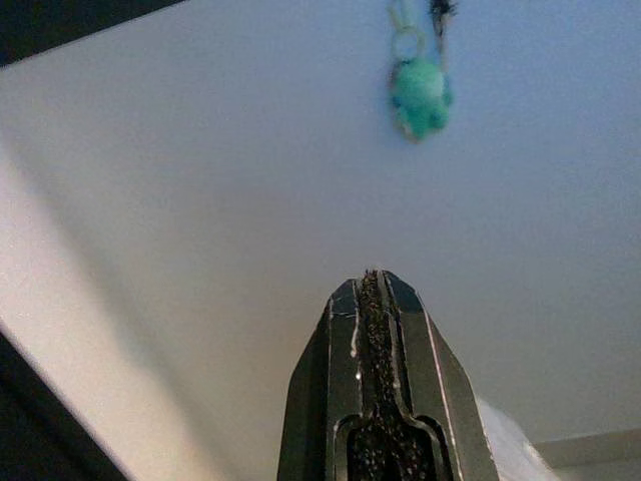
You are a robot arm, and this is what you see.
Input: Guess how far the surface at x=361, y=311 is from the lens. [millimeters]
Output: 85 mm.
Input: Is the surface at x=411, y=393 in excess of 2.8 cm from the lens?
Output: Yes.
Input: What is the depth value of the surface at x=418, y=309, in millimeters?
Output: 87 mm.
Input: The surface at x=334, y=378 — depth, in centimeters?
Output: 7.1 cm.
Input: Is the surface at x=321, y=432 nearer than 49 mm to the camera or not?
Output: No.
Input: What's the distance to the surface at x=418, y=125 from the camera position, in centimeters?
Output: 46.9 cm.
